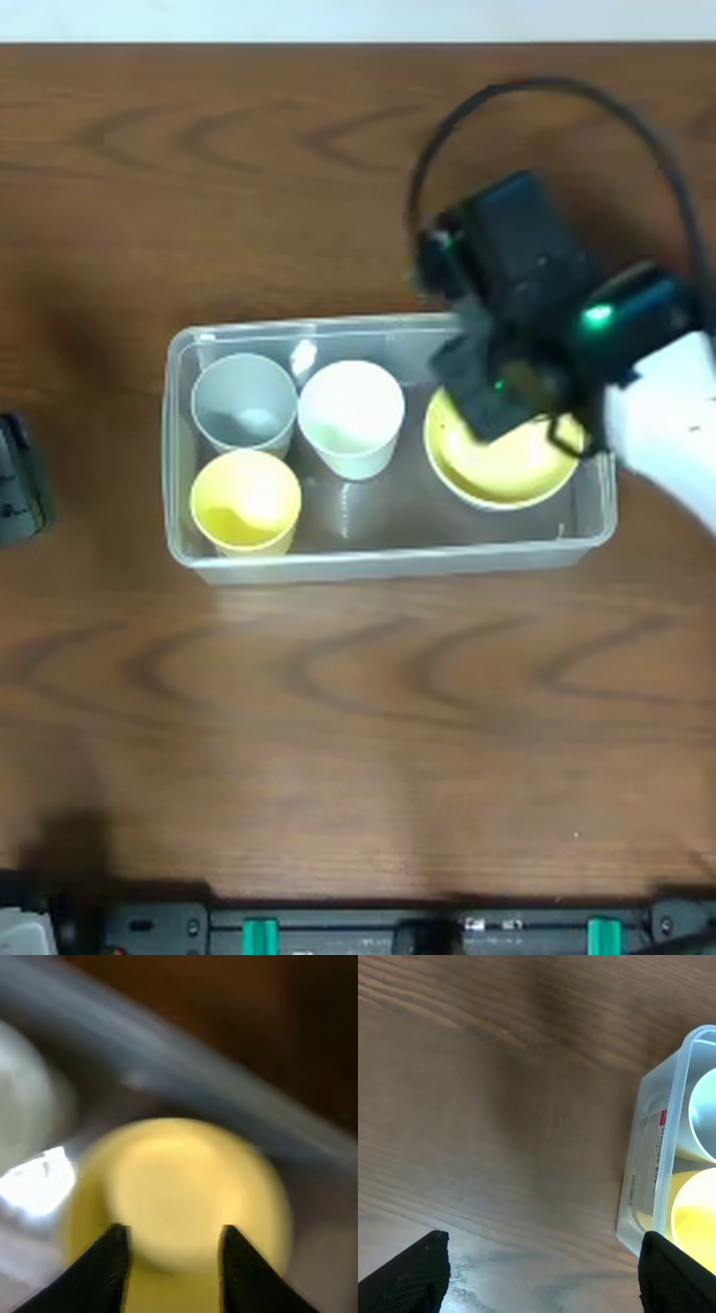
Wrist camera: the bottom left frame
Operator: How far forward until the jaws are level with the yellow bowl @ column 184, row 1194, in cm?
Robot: Roughly 11 centimeters ahead of the tips.
